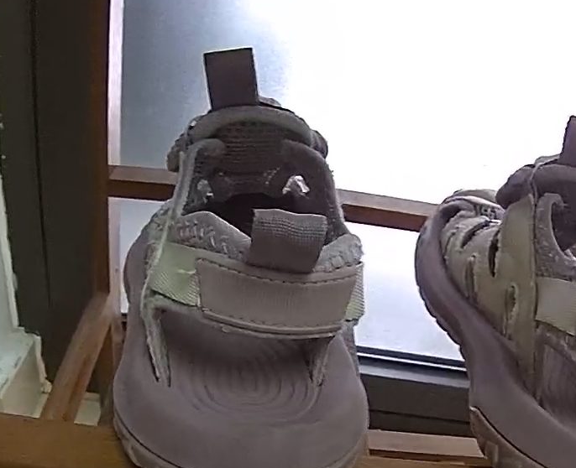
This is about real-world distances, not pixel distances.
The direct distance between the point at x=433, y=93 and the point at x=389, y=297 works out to 0.257 m.
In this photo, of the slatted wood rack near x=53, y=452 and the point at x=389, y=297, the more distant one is the point at x=389, y=297.
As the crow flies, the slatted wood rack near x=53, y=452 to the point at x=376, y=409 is 0.651 m.
